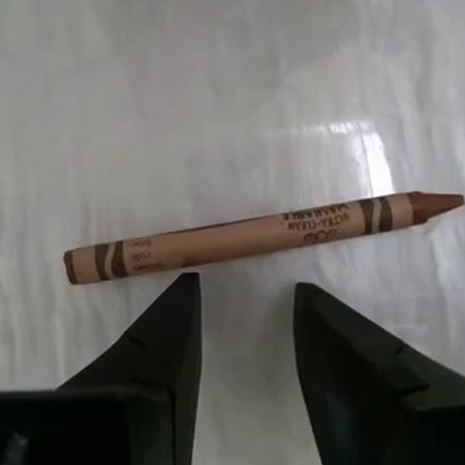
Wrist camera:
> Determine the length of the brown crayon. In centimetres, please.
Approximately 9.2 cm.
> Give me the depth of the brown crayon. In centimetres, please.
Approximately 10.8 cm.
